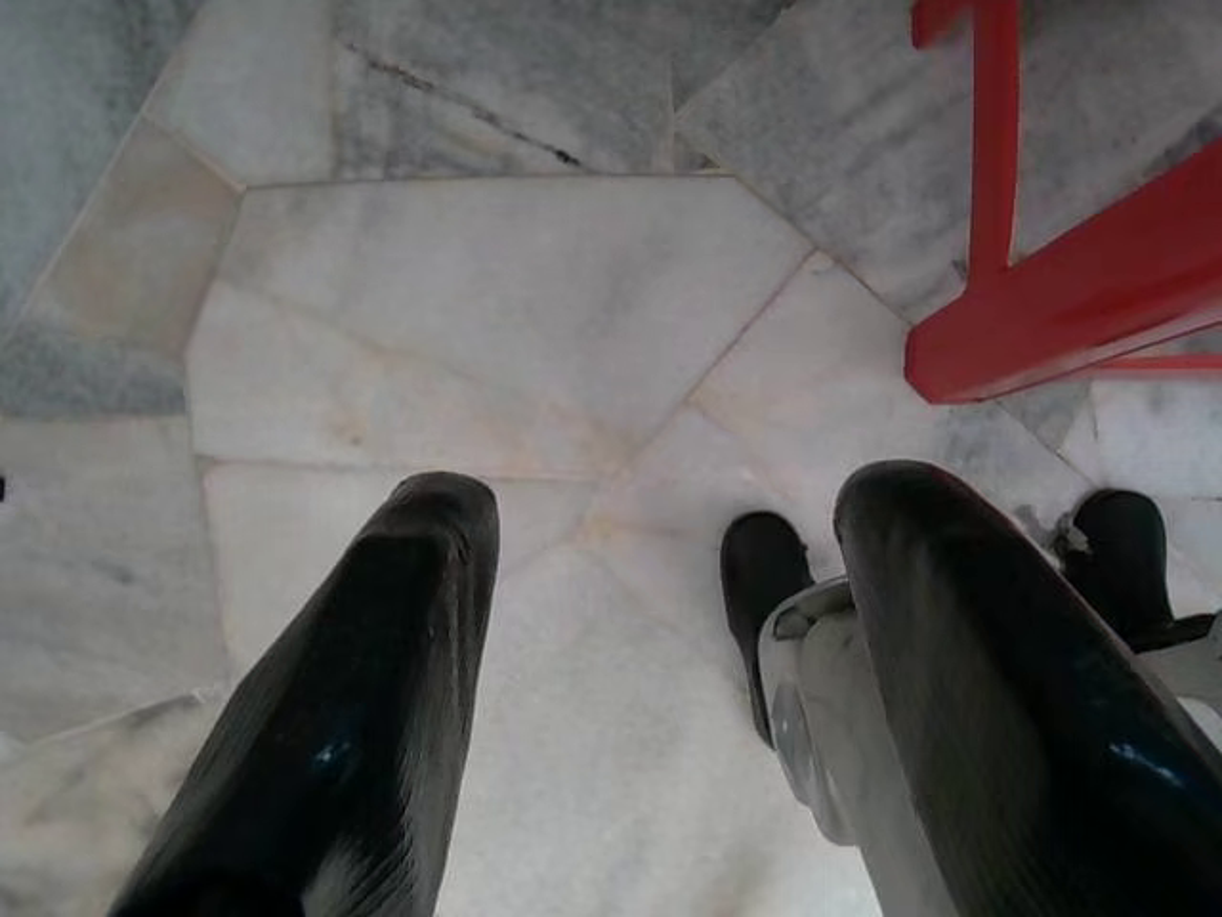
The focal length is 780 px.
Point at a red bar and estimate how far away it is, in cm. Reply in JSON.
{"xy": [1131, 281], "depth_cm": 38.0}
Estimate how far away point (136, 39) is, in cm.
67.6
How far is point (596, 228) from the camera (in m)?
0.652
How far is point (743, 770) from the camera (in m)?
0.646
